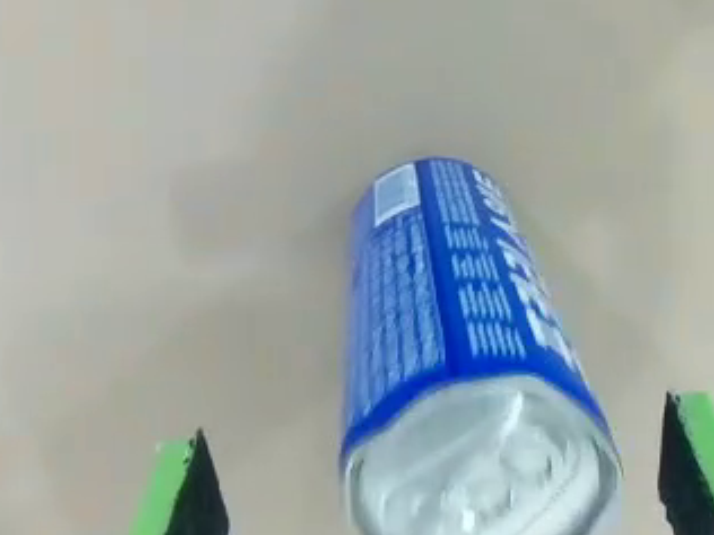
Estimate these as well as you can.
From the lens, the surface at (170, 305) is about 27.2 cm away.
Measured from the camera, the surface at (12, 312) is 27.4 cm away.
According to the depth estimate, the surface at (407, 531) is 14.1 cm from the camera.
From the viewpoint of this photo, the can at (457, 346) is 14.4 cm away.
